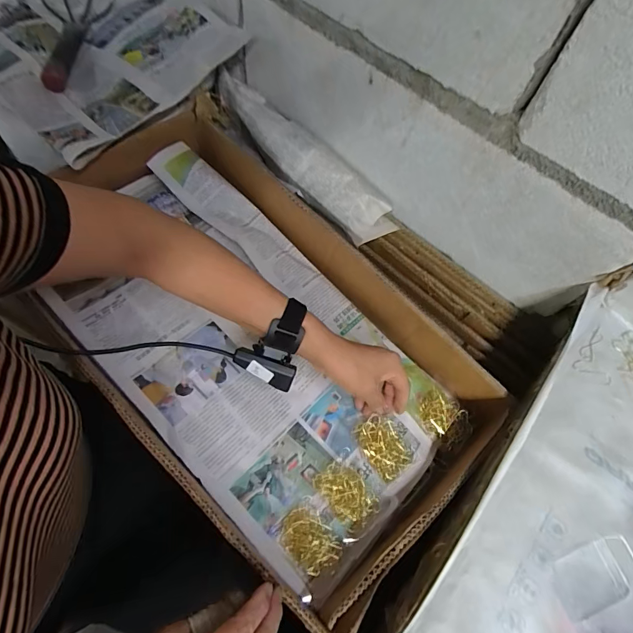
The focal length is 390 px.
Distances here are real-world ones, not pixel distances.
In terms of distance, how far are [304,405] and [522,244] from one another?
34.7cm

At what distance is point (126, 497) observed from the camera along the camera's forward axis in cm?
47.5

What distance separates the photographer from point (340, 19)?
1.533 ft

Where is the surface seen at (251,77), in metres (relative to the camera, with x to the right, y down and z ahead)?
(-0.102, -0.372, 0.618)

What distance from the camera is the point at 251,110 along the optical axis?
1.913 ft

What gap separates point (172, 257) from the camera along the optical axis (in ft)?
1.182

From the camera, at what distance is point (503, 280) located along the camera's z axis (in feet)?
1.858

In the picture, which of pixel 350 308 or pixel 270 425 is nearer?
pixel 270 425

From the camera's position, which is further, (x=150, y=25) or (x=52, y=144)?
(x=150, y=25)

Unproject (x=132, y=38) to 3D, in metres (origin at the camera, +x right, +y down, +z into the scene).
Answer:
(-0.260, -0.392, 0.556)

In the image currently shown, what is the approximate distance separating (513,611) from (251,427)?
0.977 feet

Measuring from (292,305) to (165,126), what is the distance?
330 millimetres

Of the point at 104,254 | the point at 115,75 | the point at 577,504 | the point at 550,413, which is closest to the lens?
the point at 104,254

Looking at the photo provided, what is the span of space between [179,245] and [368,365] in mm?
221

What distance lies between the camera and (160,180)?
21.54 inches

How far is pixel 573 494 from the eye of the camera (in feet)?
1.268

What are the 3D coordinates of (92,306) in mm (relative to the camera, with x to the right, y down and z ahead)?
(-272, -12, 473)

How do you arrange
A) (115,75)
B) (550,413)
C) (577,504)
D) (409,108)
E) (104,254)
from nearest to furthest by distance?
(104,254) → (577,504) → (550,413) → (409,108) → (115,75)

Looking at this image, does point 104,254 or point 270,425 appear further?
point 270,425

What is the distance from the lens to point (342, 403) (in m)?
0.483

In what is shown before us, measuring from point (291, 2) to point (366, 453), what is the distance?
552mm

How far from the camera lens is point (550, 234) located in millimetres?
478

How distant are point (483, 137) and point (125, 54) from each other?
489 mm
